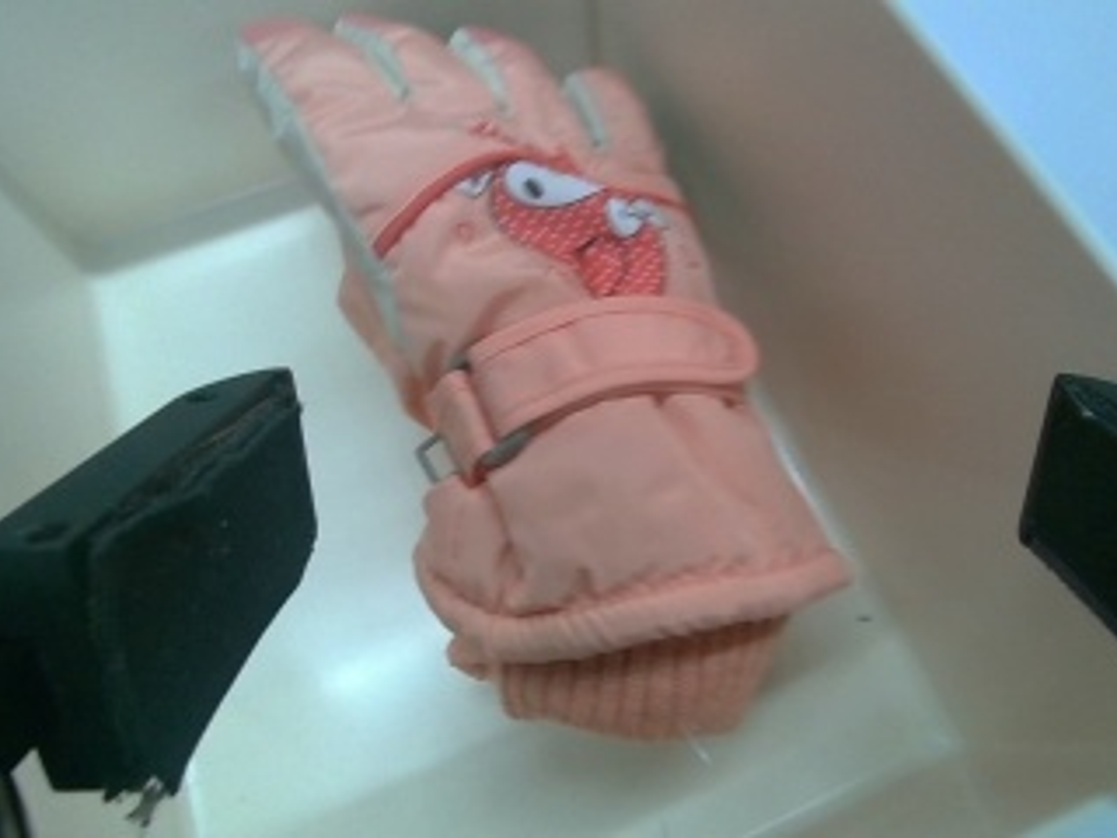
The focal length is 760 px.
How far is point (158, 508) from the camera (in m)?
0.065
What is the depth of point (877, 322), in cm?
19.7
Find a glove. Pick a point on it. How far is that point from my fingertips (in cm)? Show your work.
Where the fingertips would meet: at (685, 432), depth: about 11.2 cm
Glove: at (626, 553), depth: about 14.1 cm
Forward = object depth - fingertip depth = 14.1 - 11.2 = 2.9 cm
Right of the fingertips: about -0.8 cm
Down from the fingertips: about 2.3 cm
Distance = sqrt(forward^2 + right^2 + down^2) = sqrt(2.9^2 + (-0.8)^2 + 2.3^2) = 3.8 cm
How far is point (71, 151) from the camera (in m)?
0.245
